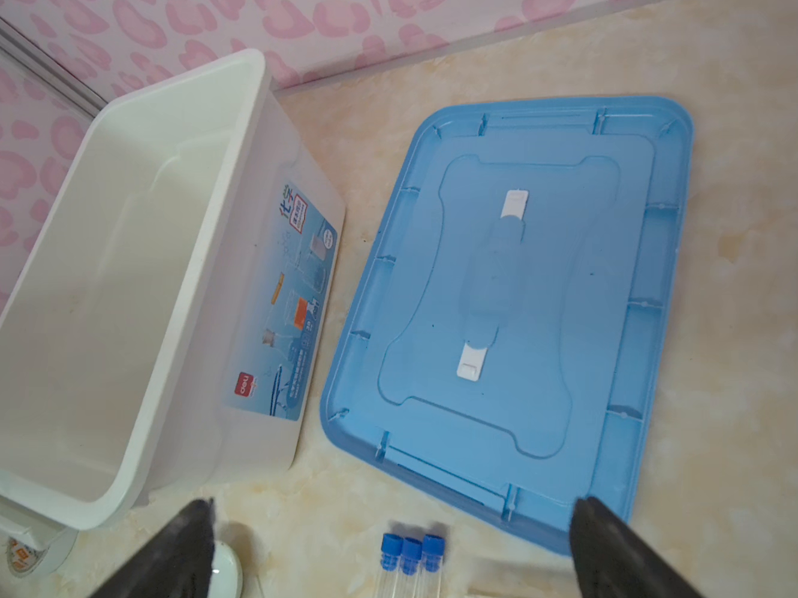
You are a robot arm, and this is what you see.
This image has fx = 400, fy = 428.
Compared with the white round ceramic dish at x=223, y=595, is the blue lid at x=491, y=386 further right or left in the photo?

right

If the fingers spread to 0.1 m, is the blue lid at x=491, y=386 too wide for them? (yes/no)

yes

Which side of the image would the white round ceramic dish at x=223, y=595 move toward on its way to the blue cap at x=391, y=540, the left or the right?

right

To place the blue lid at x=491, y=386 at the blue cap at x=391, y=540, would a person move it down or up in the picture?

down

